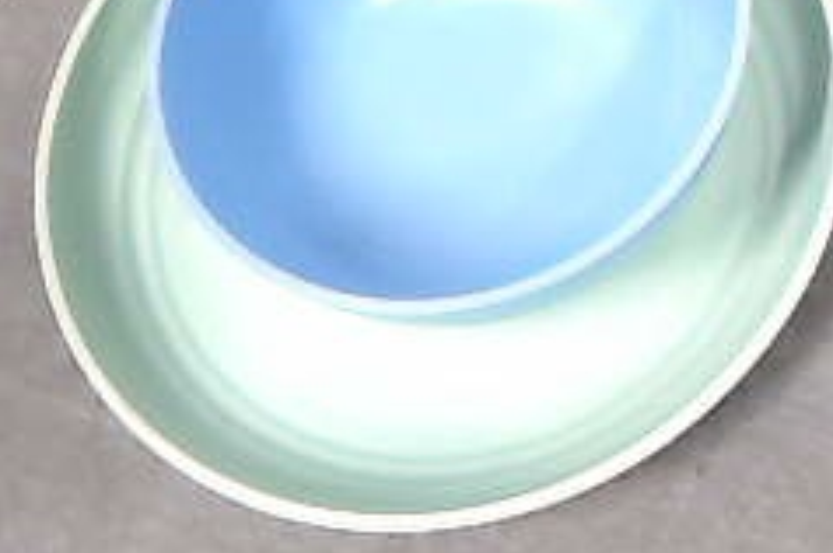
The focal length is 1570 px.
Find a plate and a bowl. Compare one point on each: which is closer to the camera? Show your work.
Plate: at (463, 365), depth ≈ 37.1 cm
Bowl: at (456, 43), depth ≈ 41.1 cm
Depths: 37.1 < 41.1
Closer to the camera: plate
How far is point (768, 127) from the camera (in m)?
0.374
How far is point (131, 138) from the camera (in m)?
0.411
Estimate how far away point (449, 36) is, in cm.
41.2
